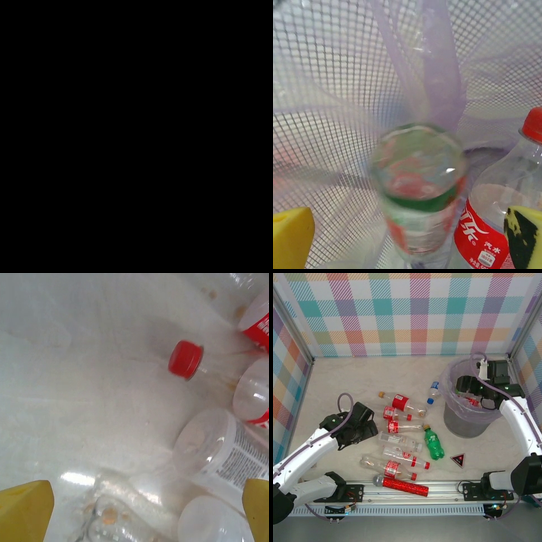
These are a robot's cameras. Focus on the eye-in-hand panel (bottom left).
How much distance separates the camera from the point at column 8, row 441? (Unit: inches) Number only.

8.1

Checking: how far is the point at column 184, row 358 from my camera right now? (Unit: inches) Number only.

6.8

How much distance separates the camera from the point at column 134, row 301? (Unit: inches) Number only.

8.2

